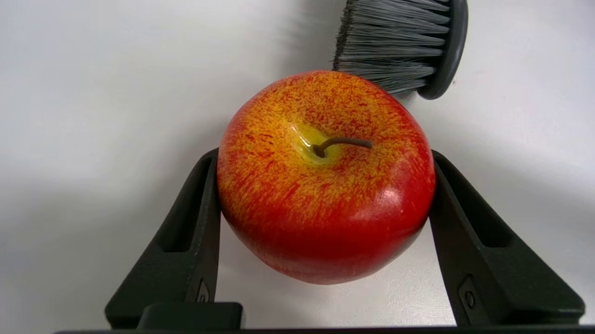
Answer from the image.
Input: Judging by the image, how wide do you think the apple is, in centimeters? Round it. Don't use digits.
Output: seven centimetres
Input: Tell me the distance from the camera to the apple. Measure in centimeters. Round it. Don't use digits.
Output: nine centimetres
